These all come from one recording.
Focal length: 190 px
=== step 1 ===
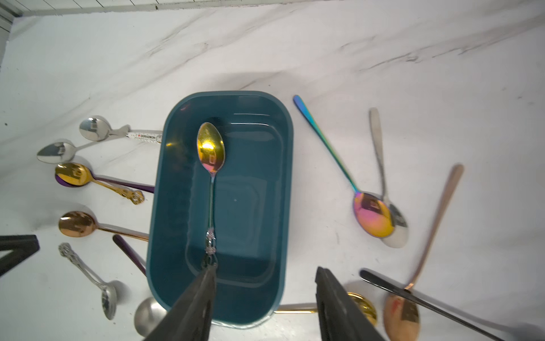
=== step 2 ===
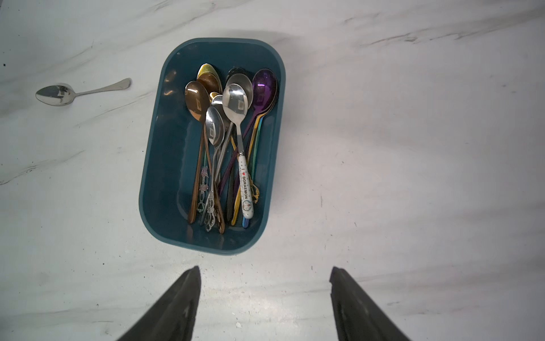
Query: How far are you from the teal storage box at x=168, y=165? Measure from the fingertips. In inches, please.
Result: 9.1 inches
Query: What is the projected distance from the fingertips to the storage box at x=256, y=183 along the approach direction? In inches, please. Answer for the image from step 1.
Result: 7.0 inches
